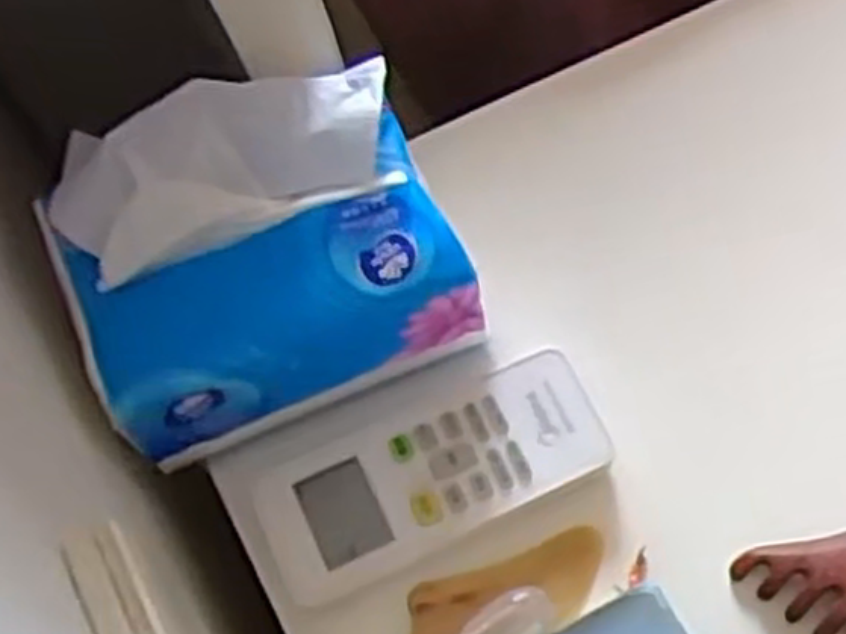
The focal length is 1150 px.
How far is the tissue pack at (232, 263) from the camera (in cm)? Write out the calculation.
Edges: (83, 362), (442, 210)
True span: about 14.3 cm
Span in the image = sqrt((442 - 83)^2 + (362 - 210)^2) = 390 px
Distance from the camera = focal length * true span / span in the image = 1150 * 14.3 / 390 = 42.2 cm
